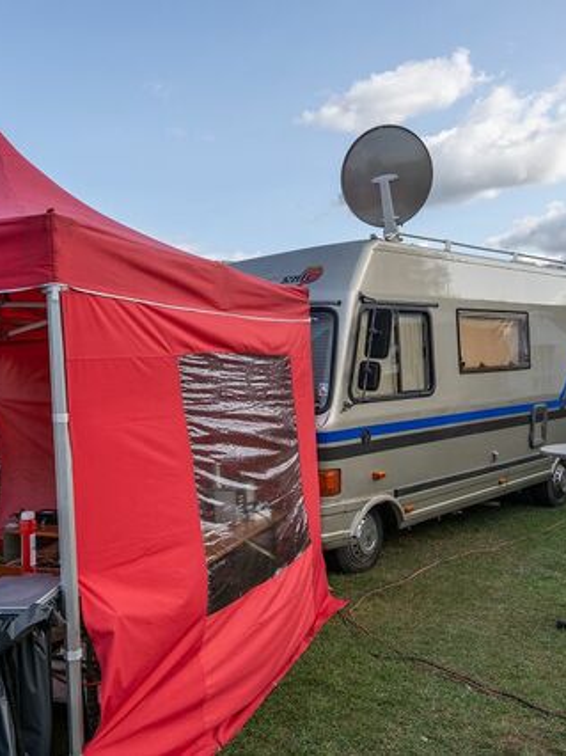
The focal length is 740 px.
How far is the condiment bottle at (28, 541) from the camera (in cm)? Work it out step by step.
Endpoints: (27, 510), (28, 571)
Actual size ≈ 26.8 cm
Size in the image = √((28 − 27)² + (571 − 510)²) = 61 px
Depth = focal length × actual size ÷ size in the image = 740 × 26.8 ÷ 61 = 325.1 cm
